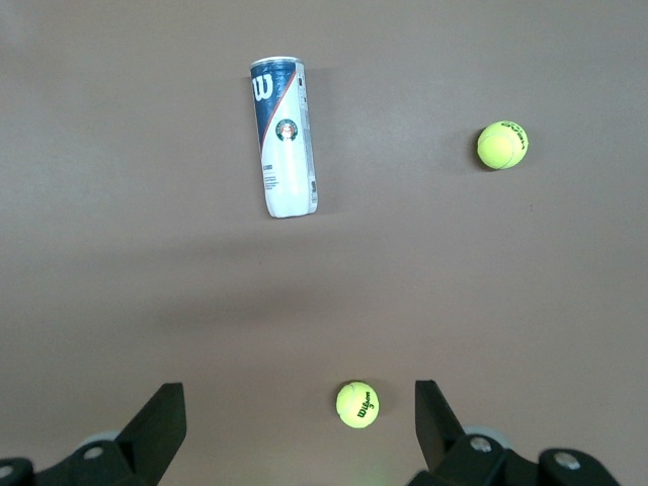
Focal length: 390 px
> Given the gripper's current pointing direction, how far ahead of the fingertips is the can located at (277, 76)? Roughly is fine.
37 cm.
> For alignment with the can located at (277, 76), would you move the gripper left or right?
Left.
